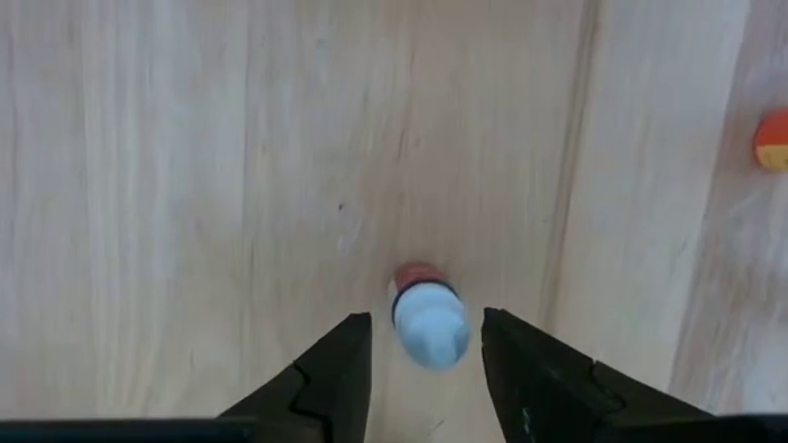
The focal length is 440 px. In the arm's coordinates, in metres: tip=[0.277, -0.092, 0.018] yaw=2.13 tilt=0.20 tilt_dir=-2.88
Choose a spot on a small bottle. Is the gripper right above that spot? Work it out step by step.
Small bottle: pixel (428, 309)
Where the gripper would land: (423, 321)
Gap right in the image ≈ 0.000 m
Gap up in the image ≈ 0.004 m
Image right, in the arm's axes = (cos(yaw), sin(yaw)) = (cos(2.13), sin(2.13)) = (-0.531, 0.848)
Image up, in the arm's axes = (-sin(yaw), cos(yaw)) = (-0.848, -0.531)
Move = gap right · image right + gap up · image up = 0.000 · (-0.531, 0.848) + 0.004 · (-0.848, -0.531) = (-0.003, -0.002) m
Target = tip + move = (0.277, -0.092) + (-0.003, -0.002) = (0.274, -0.094) m
Distance to move = √((-0.003)² + (-0.002)²) = 0.004 m
Lined up (within 0.02 m)? 0.004 < 0.02, so yes
